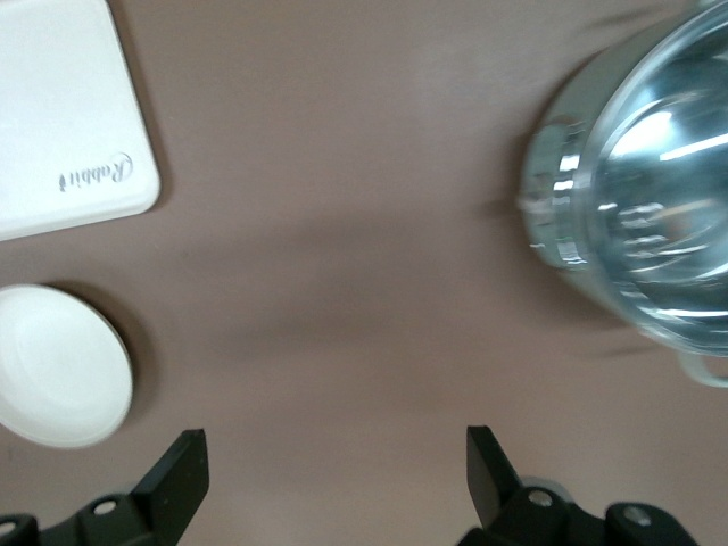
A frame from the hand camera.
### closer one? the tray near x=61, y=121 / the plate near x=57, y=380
The tray.

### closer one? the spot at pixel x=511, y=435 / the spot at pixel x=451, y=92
The spot at pixel x=451, y=92.

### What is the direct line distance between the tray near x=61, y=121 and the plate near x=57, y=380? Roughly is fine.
299 millimeters.

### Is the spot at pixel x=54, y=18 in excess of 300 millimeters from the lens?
Yes.

